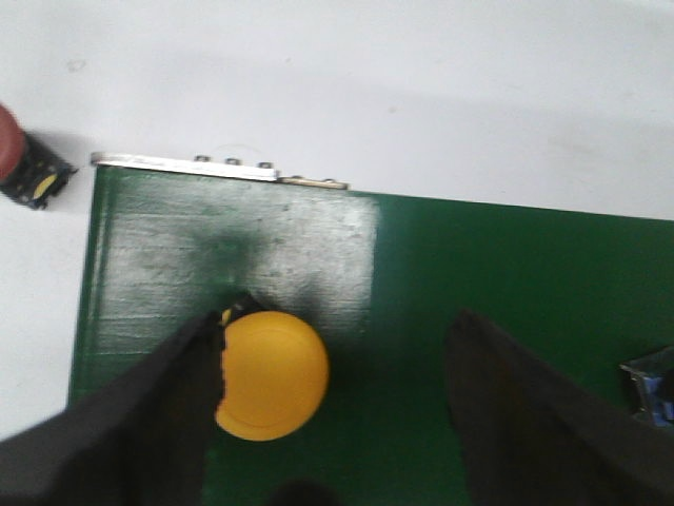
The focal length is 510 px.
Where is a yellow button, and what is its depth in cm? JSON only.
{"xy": [275, 357], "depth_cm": 18.6}
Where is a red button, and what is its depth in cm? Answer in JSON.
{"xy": [13, 141], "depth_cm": 20.7}
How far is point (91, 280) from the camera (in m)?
0.215
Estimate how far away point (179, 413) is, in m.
0.095
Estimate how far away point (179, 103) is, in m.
0.289
